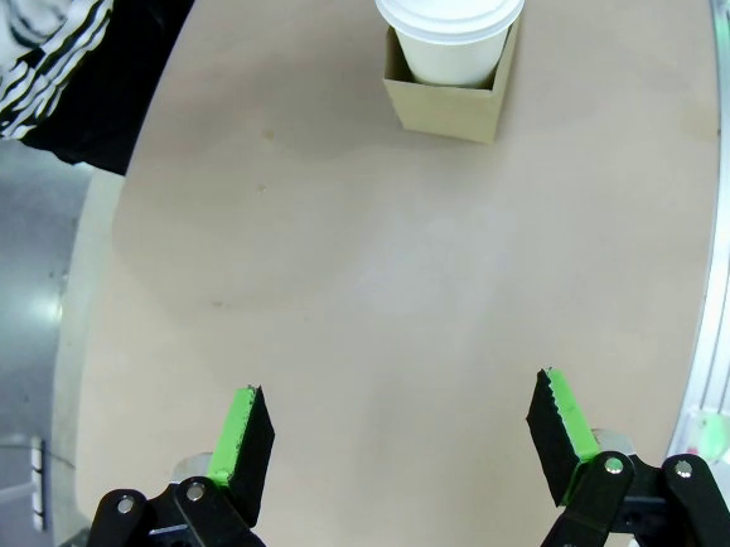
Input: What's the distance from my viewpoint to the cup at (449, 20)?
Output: 0.205 metres.
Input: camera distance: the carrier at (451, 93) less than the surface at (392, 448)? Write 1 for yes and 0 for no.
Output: 1
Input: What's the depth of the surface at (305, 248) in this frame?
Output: 0.412 metres.
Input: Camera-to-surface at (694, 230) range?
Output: 0.331 metres.
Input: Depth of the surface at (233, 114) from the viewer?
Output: 0.446 metres.
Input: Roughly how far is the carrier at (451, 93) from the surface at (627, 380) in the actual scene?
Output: 0.271 metres.
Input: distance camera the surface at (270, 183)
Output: 0.427 metres.
